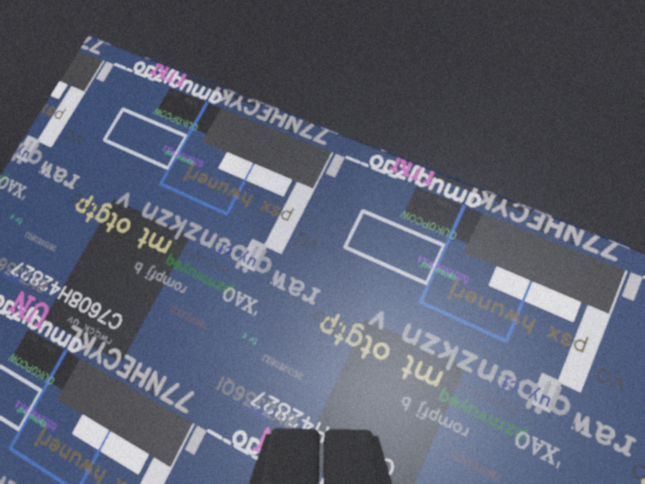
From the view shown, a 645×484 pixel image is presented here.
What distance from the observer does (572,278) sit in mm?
115

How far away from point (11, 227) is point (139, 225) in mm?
34

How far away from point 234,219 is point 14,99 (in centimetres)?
10.5

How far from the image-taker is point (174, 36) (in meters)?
0.178

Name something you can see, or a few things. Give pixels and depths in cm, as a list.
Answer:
- box (292, 300): 12.2 cm

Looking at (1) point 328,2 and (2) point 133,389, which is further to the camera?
(1) point 328,2

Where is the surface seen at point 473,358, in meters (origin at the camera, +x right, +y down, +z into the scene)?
(0.032, 0.024, 0.114)

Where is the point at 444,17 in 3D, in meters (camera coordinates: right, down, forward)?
(0.037, -0.069, 0.165)

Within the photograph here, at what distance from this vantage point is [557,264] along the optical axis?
4.57 inches

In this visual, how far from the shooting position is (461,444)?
0.360 feet

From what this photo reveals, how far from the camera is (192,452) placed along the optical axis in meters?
0.117

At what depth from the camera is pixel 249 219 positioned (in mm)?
129

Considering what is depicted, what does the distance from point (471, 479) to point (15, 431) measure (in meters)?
0.101

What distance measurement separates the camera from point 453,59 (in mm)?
161

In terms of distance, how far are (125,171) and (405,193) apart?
0.070 metres

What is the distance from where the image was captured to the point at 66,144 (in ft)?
0.464

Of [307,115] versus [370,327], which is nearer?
[370,327]
